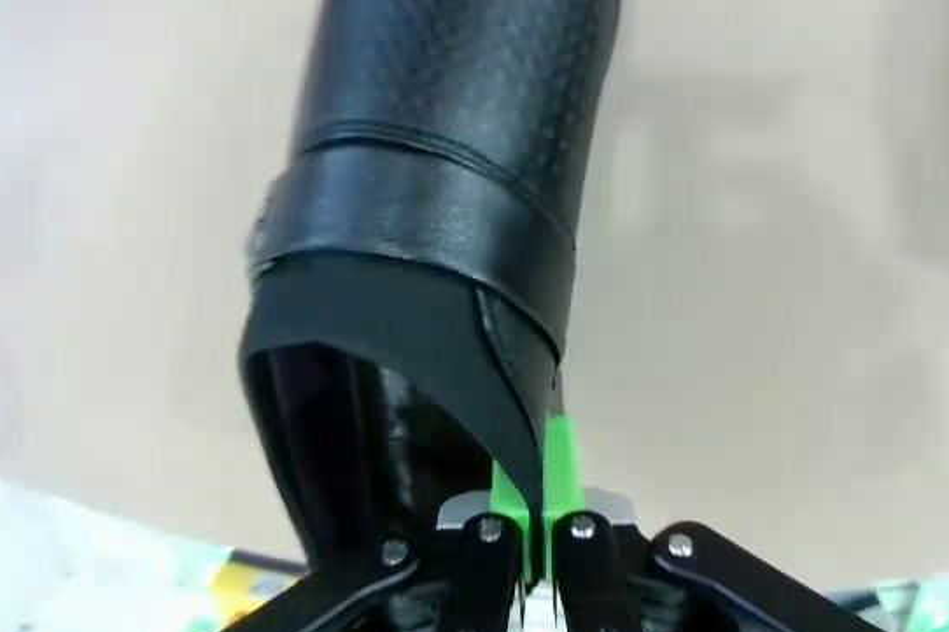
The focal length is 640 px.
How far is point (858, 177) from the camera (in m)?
0.234
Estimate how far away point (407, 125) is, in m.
0.113
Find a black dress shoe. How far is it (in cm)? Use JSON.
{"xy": [414, 242], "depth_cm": 10.7}
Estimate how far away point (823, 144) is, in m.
0.233
